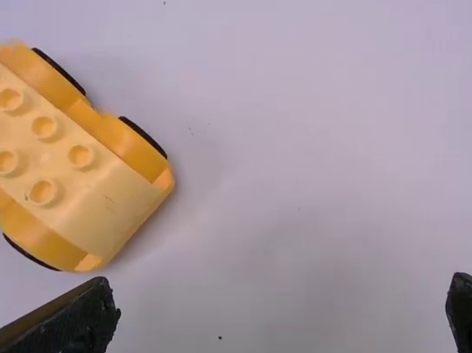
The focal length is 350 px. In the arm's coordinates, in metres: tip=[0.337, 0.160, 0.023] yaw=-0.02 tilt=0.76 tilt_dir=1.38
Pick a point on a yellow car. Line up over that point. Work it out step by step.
Yellow car: pixel (83, 176)
Where the gripper would land: (259, 286)
Gap right in the picture ≈ -0.066 m
Gap up in the picture ≈ 0.039 m
Picture right, in the arm's axes = (cos(yaw), sin(yaw)) = (cos(-0.02), sin(-0.02)) = (1.000, -0.020)
Picture up, in the arm's axes = (-sin(yaw), cos(yaw)) = (0.020, 1.000)
Move = gap right * picture right + gap up * picture up = -0.066 * (1.000, -0.020) + 0.039 * (0.020, 1.000) = (-0.065, 0.040) m
New position = tip + move = (0.337, 0.160) + (-0.065, 0.040) = (0.272, 0.200) m
Length of the move = sqrt((-0.065)^2 + 0.040^2) = 0.076 m
Already lined up (within 0.02 m)? 0.076 >= 0.02, so no
